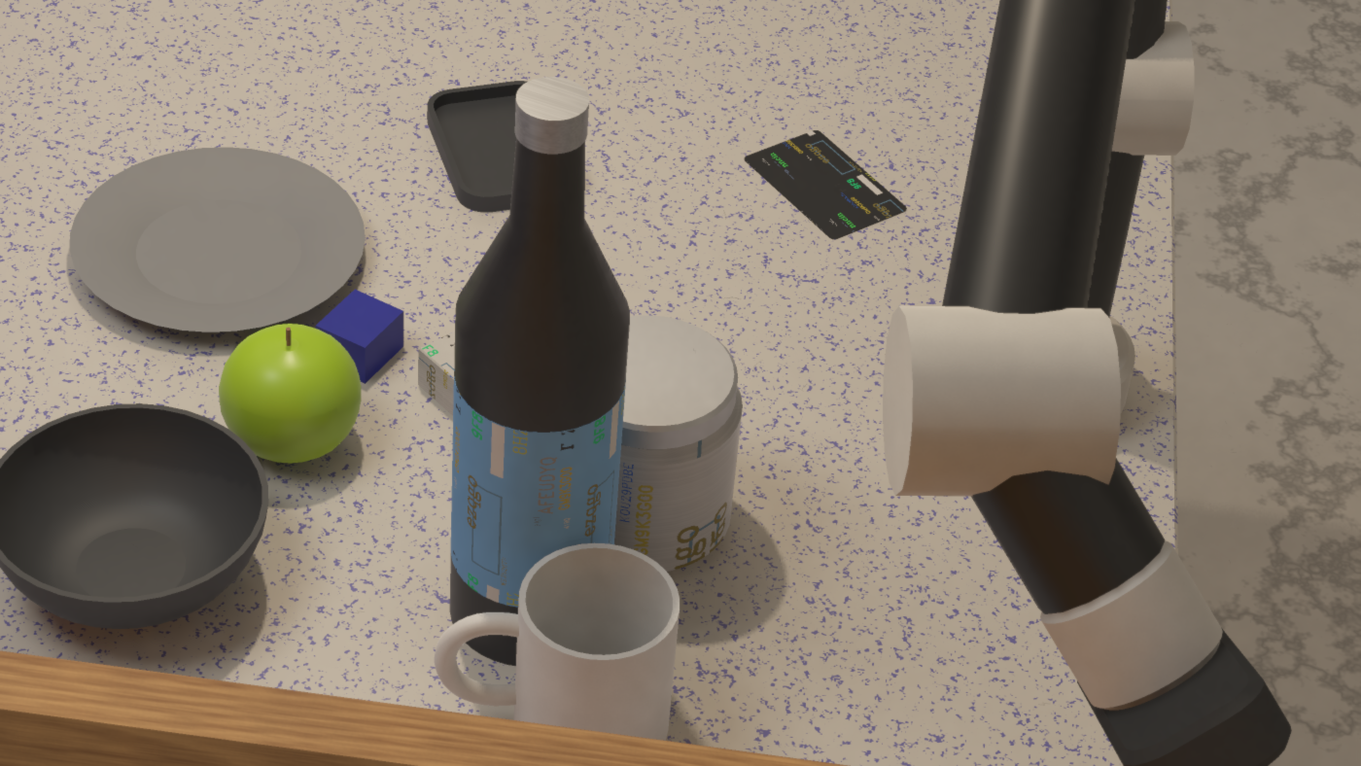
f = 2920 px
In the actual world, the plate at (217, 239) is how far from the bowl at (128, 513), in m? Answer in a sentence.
Going straight from the plate at (217, 239) to the bowl at (128, 513) covers 0.2 meters.
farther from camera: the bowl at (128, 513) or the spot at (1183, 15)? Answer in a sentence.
Of the bowl at (128, 513) and the spot at (1183, 15), the one with the larger depth is the spot at (1183, 15).
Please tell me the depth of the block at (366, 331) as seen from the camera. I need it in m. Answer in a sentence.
In this image, the depth of the block at (366, 331) is roughly 1.5 meters.
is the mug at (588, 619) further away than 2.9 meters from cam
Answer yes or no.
no
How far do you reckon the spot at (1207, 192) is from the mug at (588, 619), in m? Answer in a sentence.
Measured point to point, the spot at (1207, 192) and the mug at (588, 619) are 1.5 meters apart.
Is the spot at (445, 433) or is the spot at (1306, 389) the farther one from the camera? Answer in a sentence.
Given the spot at (445, 433) and the spot at (1306, 389), the farther one from the lens is the spot at (1306, 389).
